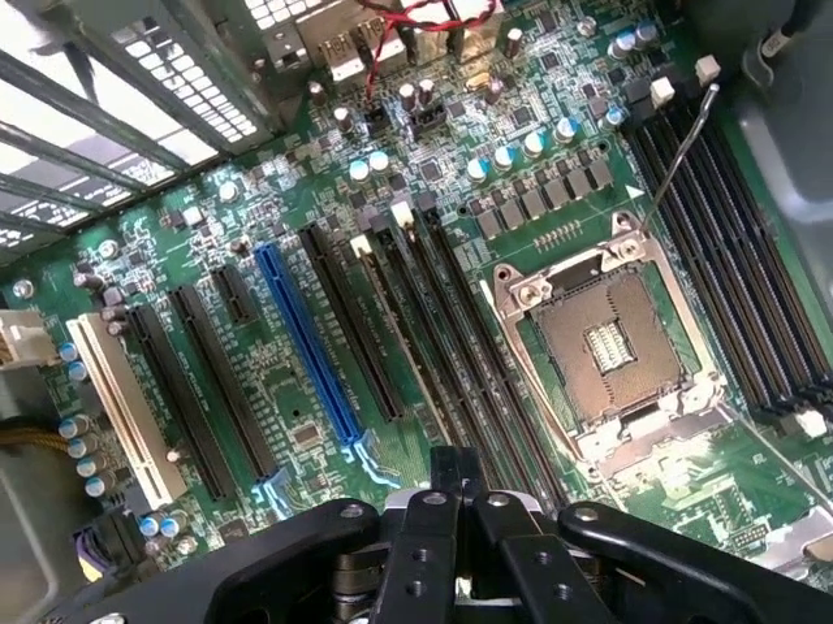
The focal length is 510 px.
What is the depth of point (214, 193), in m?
0.223
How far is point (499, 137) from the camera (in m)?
0.221
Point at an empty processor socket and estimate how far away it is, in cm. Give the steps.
Location: (609, 349)
Endpoints: (570, 258), (651, 447)
Apparent size = sqrt((651 - 570)**2 + (447 - 258)**2) = 206 px
Real size ~ 8.6 cm
Distance from the camera = focal length * real size / apparent size = 510 * 8.6 / 206 = 21.3 cm
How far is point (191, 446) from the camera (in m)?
0.214
